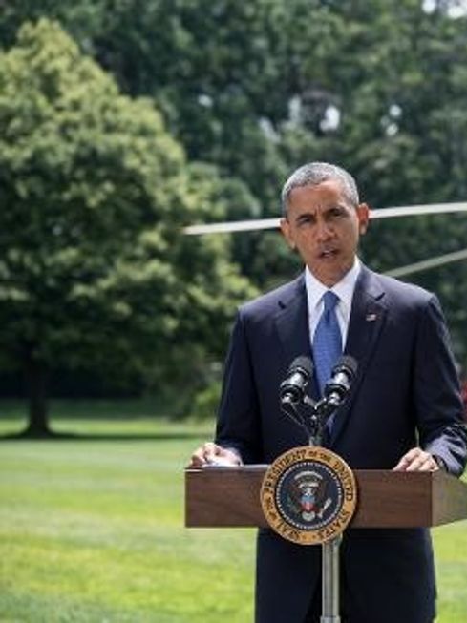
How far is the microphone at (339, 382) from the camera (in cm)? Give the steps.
Edge pixels: (352, 357), (328, 408)
Real size across the view ≈ 14.6 cm
Size in the image = √((352 − 328)² + (408 − 357)²) = 56 px
Focal length ≈ 4450 px
Depth = focal length × real size ÷ size in the image = 4450 × 14.6 ÷ 56 = 1160.2 cm
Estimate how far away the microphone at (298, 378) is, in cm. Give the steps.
Edge pixels: (302, 355), (289, 407)
Real size across the view ≈ 13.9 cm
Size in the image = √((302 − 289)² + (407 − 355)²) = 54 px
Depth = focal length × real size ÷ size in the image = 4450 × 13.9 ÷ 54 = 1145.5 cm
